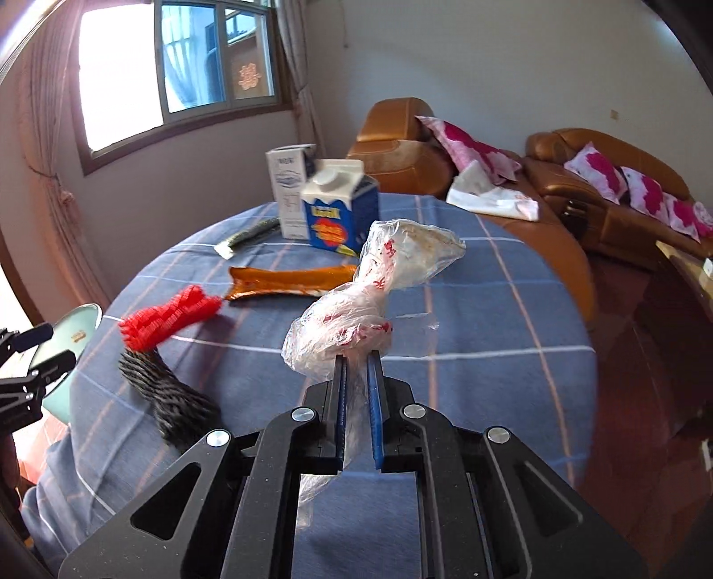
Looking through the camera, the orange wrapper at pixel (x=289, y=280) is about 27.8 centimeters away.
Relative to the camera, the white box at pixel (x=287, y=191) sits at a depth of 34.0 centimeters.
The estimated depth of the blue milk carton at pixel (x=338, y=214) from the camera is 30.8 centimeters.
The straight-line distance between the white box at pixel (x=287, y=191) and the orange wrapper at pixel (x=289, y=280) is 13.9 centimeters.
As the crow flies, the blue milk carton at pixel (x=338, y=214) to the blue checked tablecloth at pixel (x=490, y=311) is 19.5 centimeters.
The real-world distance between the surface at (x=437, y=395) and the surface at (x=217, y=138) is approximately 187.3 centimeters.
Measured from the camera, the blue checked tablecloth at pixel (x=490, y=311) is 22.2 centimeters away.
The image puts the surface at (x=251, y=130) at a depth of 166.9 centimeters.
